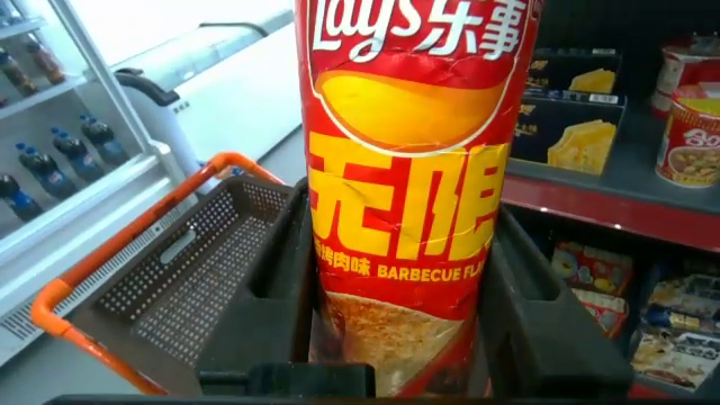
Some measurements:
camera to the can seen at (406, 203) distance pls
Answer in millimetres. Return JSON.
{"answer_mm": 71}
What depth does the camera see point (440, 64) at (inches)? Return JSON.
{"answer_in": 2.5}
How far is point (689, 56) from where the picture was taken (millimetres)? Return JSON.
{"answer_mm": 525}
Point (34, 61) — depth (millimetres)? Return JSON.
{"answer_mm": 1460}
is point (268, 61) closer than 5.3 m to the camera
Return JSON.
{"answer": true}
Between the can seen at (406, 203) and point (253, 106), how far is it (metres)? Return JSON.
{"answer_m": 2.253}
